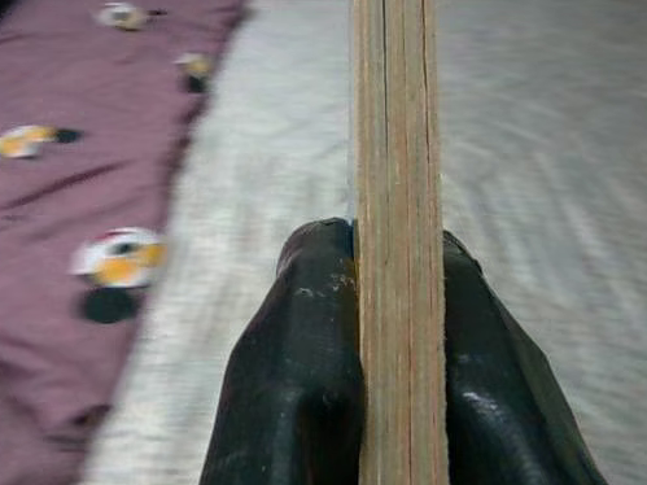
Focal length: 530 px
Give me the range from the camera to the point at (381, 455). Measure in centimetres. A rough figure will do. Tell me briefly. It's about 6cm away.
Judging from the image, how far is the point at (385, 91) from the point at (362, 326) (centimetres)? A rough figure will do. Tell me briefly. Somewhere around 3cm.
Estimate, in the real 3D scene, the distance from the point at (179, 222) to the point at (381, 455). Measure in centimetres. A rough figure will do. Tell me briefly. Just about 60cm.
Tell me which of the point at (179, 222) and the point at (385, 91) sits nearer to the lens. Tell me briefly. That would be the point at (385, 91).
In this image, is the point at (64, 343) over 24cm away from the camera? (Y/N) Y.
